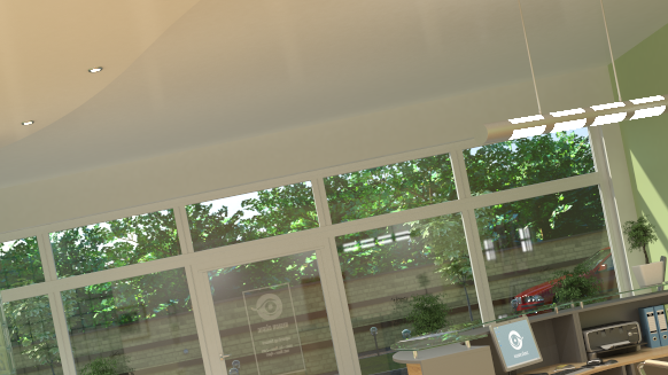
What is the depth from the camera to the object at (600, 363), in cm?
673.8
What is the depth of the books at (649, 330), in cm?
721.6
